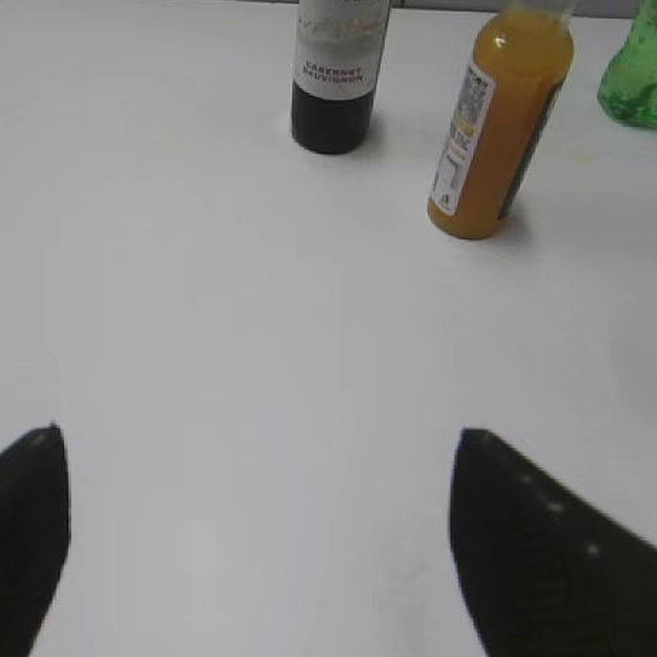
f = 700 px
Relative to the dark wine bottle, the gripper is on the left.
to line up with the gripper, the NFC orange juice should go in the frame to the left.
